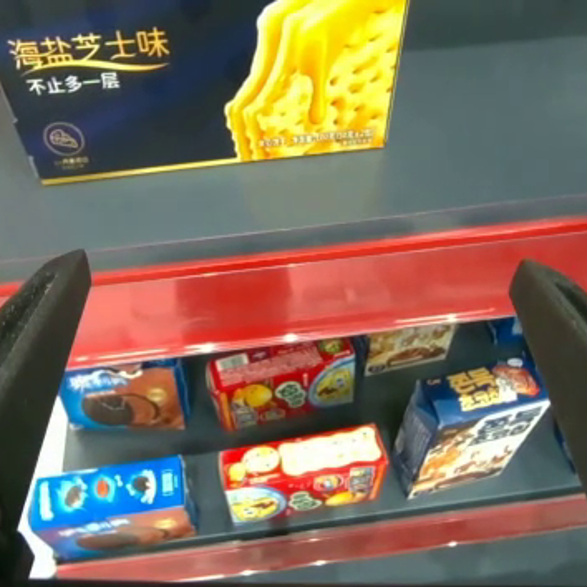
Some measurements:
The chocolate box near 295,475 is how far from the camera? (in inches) 18.1 inches
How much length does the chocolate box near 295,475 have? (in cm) 14.2 centimetres
